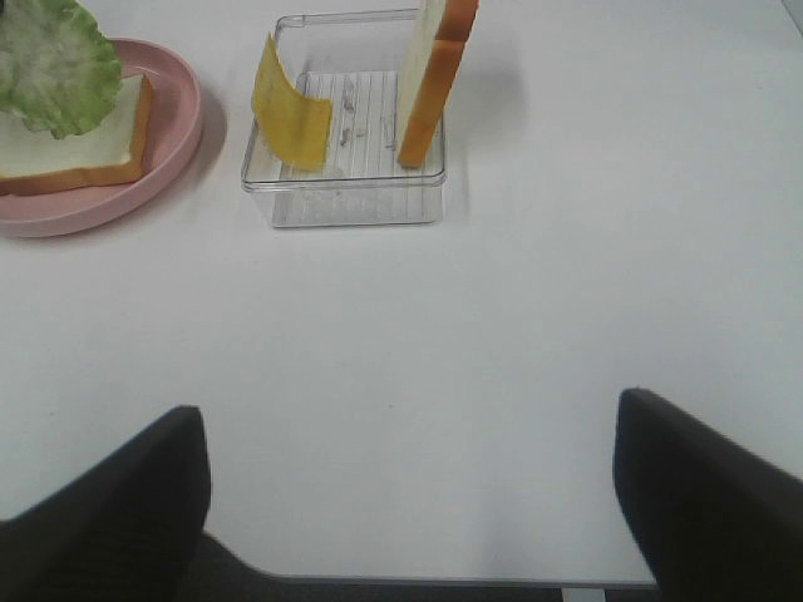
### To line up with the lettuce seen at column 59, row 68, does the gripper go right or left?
Left

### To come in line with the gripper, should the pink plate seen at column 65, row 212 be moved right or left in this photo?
Right

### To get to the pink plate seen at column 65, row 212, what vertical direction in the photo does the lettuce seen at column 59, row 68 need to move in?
Down

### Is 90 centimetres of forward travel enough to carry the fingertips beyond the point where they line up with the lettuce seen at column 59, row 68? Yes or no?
Yes

